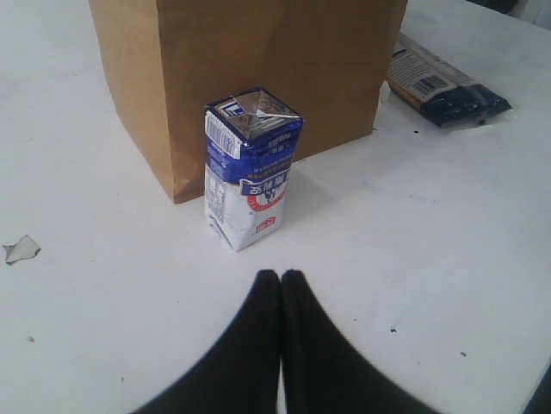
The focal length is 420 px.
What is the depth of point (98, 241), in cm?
30.0
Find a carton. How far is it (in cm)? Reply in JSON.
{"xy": [250, 164], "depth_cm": 24.3}
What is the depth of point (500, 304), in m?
0.285
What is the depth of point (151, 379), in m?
0.232
